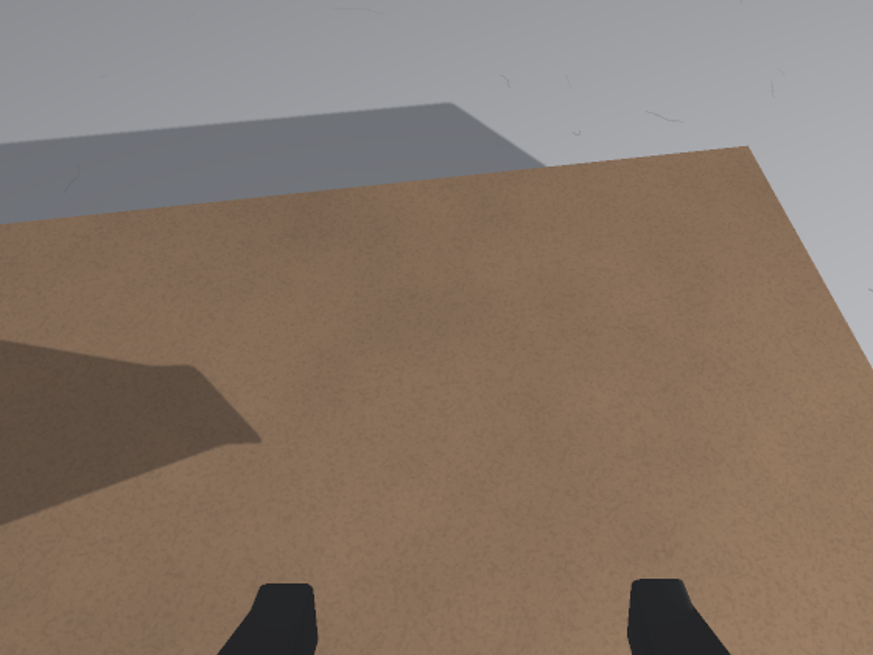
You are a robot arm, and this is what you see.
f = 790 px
Question: How far forward is the spot at pixel column 411, row 97, measured from the fingertips along where the gripper points? Reply in plain English.
Answer: 24.5cm along the approach axis.

Question: From fingertips to the spot at pixel column 683, row 30, what's the distance? Reply in plain English.
Answer: 31.2cm from the fingertips.

Question: left or right of the jaws: the spot at pixel column 411, row 97
Reply in plain English.
Answer: Confirmed: left.

Question: Are the gripper and the box at column 467, row 464 aligned to within 2cm?
Answer: yes

Question: Question for the scene: gripper goes 4cm ahead in its facing direction — is the box at column 467, row 464 still beyond it?
Answer: yes

